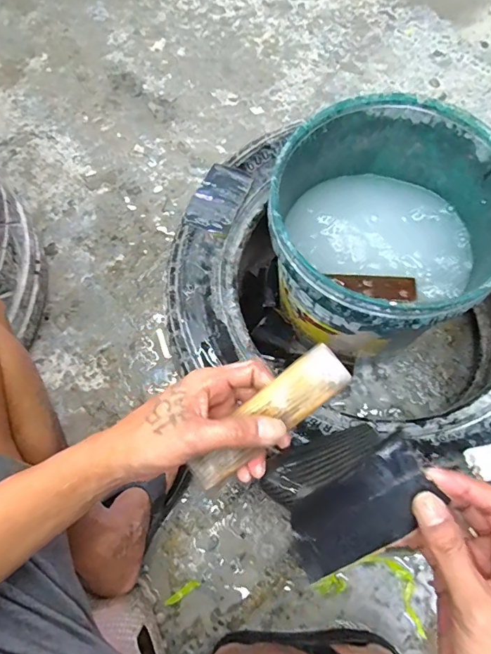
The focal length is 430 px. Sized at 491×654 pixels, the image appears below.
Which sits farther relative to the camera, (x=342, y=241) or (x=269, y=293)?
(x=269, y=293)

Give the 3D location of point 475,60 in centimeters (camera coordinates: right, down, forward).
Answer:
(57.3, -66.4, 106.6)

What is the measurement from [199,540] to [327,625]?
223 millimetres

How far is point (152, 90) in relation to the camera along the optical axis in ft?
3.517

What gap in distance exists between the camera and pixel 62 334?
0.822m

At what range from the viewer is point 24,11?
122.0 cm

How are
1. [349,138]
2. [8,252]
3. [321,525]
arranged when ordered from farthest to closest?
1. [8,252]
2. [349,138]
3. [321,525]

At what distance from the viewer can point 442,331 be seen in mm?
791

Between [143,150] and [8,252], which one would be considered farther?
[143,150]

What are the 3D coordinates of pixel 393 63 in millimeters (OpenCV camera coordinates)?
(367, -653, 1060)

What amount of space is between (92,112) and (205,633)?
43.90 inches

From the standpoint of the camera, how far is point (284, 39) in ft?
3.652

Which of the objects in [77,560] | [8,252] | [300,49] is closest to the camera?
[77,560]

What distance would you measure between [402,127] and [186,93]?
646mm

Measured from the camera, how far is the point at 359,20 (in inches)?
44.83

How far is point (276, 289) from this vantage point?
29.84 inches

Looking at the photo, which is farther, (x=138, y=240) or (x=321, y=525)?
(x=138, y=240)

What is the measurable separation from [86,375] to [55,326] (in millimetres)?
127

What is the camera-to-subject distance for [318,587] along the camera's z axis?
2.096 feet

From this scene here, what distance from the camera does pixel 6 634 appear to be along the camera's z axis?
0.352 m

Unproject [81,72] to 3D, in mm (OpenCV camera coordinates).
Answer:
(-423, -655, 1103)

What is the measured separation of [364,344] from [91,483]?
427 mm

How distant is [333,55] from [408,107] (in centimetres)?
63.8
